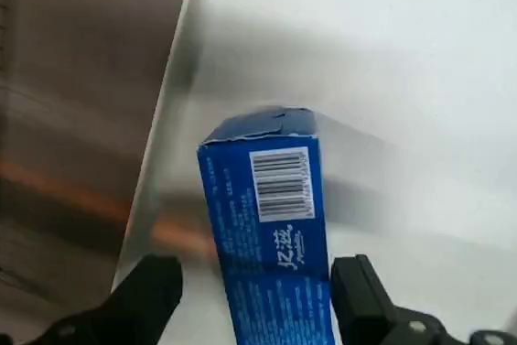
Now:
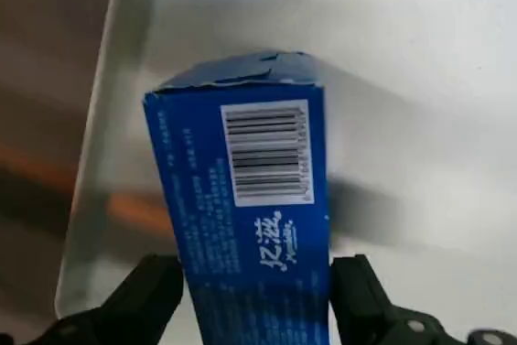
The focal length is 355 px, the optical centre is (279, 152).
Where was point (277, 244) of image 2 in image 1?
[290, 249]
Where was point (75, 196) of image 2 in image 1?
[129, 222]
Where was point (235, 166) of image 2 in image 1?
[259, 193]
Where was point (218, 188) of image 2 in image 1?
[247, 209]
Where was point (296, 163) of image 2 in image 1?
[301, 189]
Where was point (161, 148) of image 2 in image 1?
[208, 182]
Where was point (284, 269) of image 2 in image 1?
[295, 268]
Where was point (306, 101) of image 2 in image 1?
[306, 147]
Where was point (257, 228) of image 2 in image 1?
[275, 237]
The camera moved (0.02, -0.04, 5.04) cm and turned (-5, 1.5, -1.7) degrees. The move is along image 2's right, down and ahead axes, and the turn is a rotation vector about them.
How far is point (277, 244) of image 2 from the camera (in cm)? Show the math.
In image 1: (290, 249)
Lens distortion: small
Corrected for the turn = (290, 249) rotated by (5, -1.5, 1.7) degrees = (278, 217)
Disparity in y = 217 - 244 = -27 px
Pixels from centre = 217 - 152 = 65 px
Depth = (focal length × move down - pixels from centre × move ahead) / disparity = (355 × (-0.04) - 65 × 5.04) / (-27) = (-14.2 - 327.6) / (-27) = -341.8 / (-27) = 12.7 cm
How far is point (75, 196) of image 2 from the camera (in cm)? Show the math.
In image 1: (129, 222)
Lens distortion: small
Corrected for the turn = (129, 222) rotated by (5, -1.5, 1.7) degrees = (118, 186)
Disparity in x = 118 - 75 = 43 px
Pixels from centre = 118 - 279 = -161 px
Depth = (focal length × move right - pixels from centre × move ahead) / disparity = (355 × 0.02 - (-161) × 5.04) / 43 = (7.1 - (-811.44)) / 43 = 818.54 / 43 = 19.0 cm
